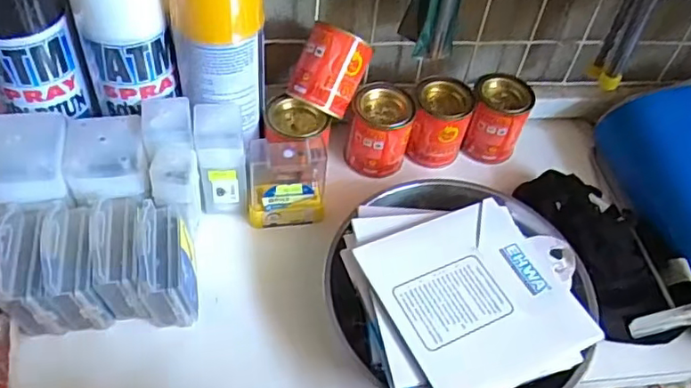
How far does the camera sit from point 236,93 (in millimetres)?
454

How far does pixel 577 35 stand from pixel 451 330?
34.6 cm

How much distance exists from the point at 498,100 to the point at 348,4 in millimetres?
166

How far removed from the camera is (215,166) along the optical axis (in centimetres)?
45.6

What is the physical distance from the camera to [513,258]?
1.459 ft

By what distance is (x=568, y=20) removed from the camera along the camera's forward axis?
1.920ft

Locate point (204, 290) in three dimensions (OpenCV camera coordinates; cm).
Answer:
(-10.9, 7.5, 46.4)

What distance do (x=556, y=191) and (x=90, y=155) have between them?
0.380 meters

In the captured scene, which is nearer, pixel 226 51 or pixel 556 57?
pixel 226 51

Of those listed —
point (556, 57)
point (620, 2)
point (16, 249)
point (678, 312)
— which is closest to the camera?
point (16, 249)

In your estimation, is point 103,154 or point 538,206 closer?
point 103,154

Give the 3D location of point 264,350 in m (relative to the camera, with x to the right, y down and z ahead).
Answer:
(-0.060, 0.114, 0.439)

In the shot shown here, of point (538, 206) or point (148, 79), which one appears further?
point (538, 206)

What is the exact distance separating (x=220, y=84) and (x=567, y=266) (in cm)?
28.9

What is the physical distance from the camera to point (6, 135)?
41.6cm

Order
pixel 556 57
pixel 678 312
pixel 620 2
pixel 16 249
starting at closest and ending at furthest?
pixel 16 249, pixel 678 312, pixel 620 2, pixel 556 57

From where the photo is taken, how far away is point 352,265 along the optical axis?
426 millimetres

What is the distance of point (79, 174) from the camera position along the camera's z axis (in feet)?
1.389

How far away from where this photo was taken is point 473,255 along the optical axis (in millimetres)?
439

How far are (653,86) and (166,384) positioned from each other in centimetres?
53.1

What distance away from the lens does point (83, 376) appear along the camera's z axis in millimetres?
415

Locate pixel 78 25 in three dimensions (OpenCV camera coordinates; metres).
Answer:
(-0.184, -0.116, 0.414)

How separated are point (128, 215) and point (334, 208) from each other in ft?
0.625
